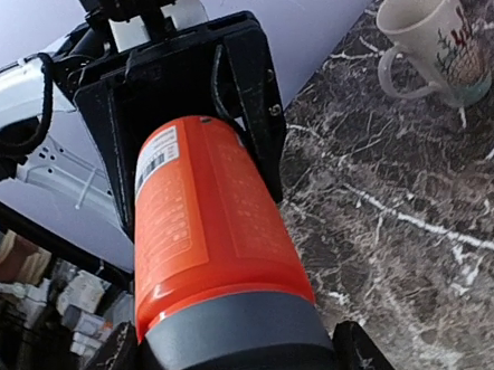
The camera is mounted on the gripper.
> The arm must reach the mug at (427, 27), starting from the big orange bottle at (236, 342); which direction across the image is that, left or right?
right
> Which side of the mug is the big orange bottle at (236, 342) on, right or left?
left
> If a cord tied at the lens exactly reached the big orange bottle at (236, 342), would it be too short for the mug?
yes
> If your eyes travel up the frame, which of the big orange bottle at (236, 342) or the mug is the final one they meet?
the mug
